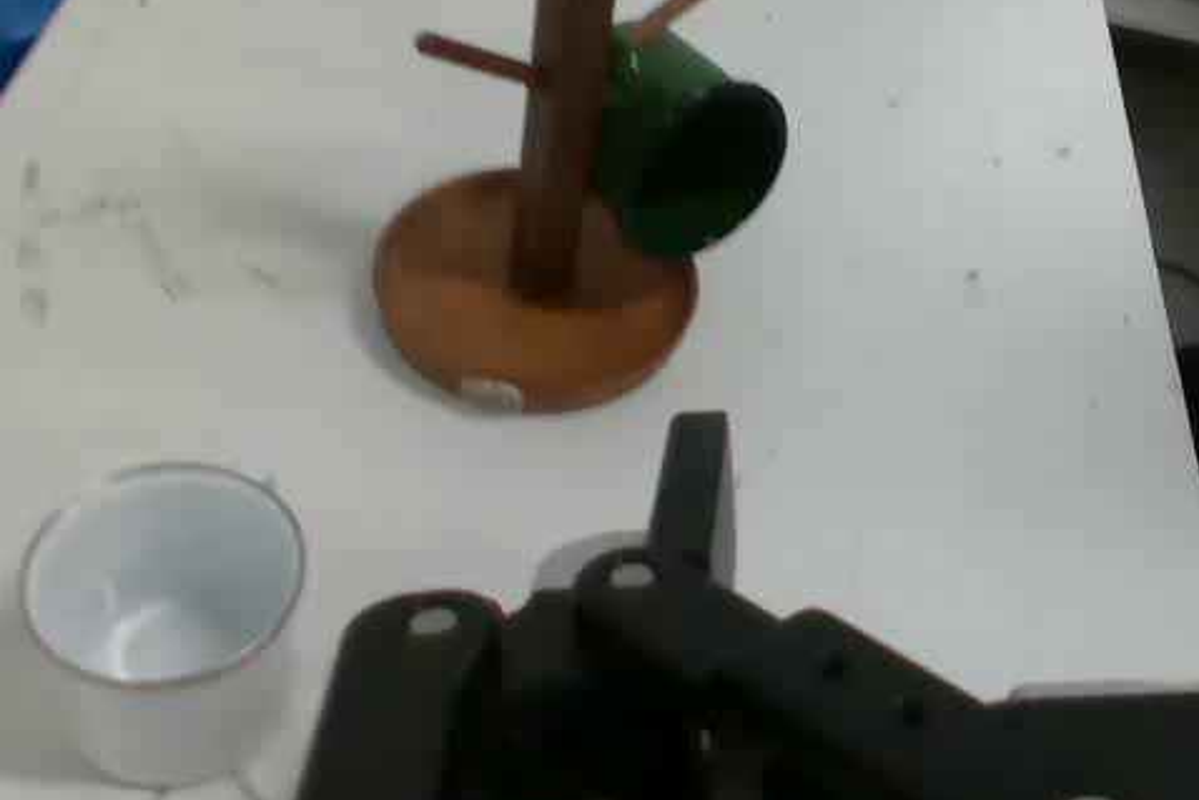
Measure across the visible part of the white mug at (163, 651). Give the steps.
True size ≈ 10.7 cm
Endpoints: (163, 465), (163, 786)
Size in the image = 786 − 465 = 321 px
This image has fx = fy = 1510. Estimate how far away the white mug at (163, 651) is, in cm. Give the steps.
Depth = focal length × true size / size in the image = 1510 × 10.7 / 321 = 50.3 cm
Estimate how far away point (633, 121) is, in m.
0.62
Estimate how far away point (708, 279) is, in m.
0.75
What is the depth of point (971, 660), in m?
0.62
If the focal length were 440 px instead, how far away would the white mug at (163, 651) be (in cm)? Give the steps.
Depth = focal length × true size / size in the image = 440 × 10.7 / 321 = 14.7 cm
